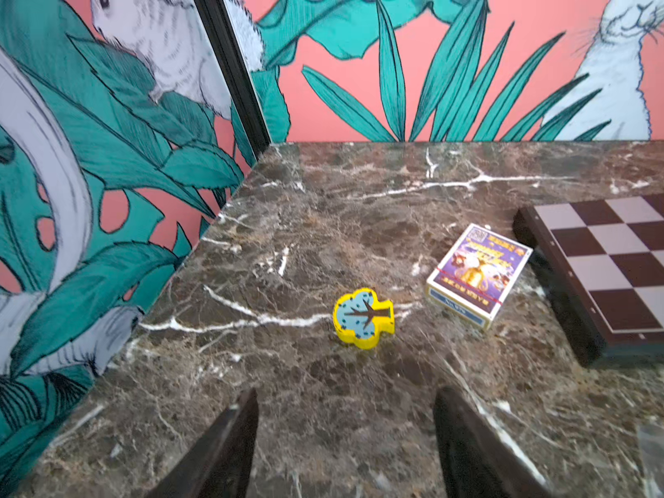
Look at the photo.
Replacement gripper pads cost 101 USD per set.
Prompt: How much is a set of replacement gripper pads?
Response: A set costs 101 USD.

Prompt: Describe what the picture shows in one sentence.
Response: A gripper's dark fingers reach over a brown marble-look surface holding a few small items, with a leafy animal mural behind.

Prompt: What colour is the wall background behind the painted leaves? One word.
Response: Pink

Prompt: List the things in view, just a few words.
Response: Tree-shaped toy, small card box, checkered board, gripper fingers, mural

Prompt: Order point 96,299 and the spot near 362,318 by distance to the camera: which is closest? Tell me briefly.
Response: Looks like the spot near 362,318.

